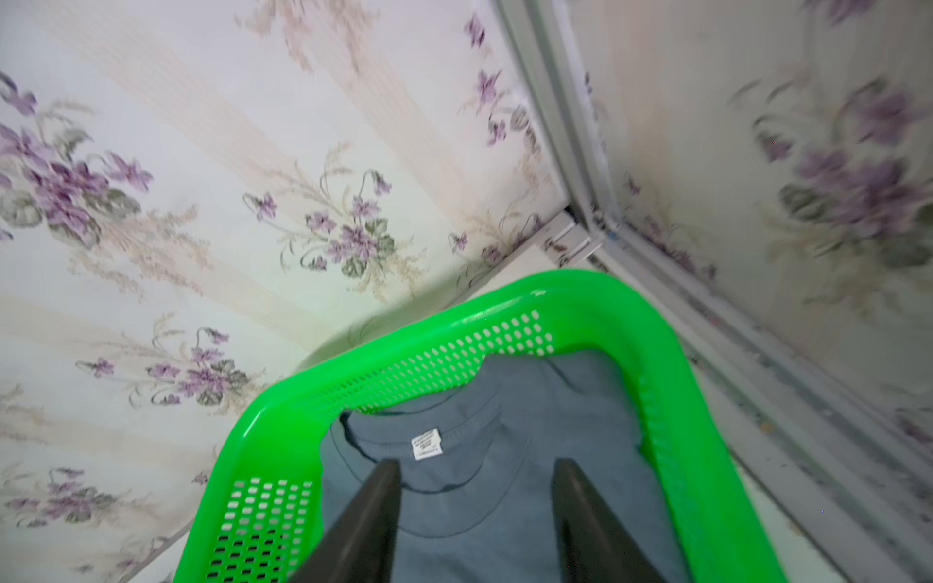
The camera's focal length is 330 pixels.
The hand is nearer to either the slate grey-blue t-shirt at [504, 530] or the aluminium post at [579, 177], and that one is the slate grey-blue t-shirt.
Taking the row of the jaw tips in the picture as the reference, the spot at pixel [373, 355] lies above it.
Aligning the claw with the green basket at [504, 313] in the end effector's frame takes 22 mm right and 23 mm down.
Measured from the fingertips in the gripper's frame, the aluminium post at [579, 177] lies 110 mm right, 35 mm up and 284 mm forward.
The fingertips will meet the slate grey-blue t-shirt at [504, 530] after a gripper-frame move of 22 mm right, 142 mm down and 65 mm forward.
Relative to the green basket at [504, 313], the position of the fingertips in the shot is lower.
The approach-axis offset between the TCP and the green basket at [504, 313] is 126 mm.
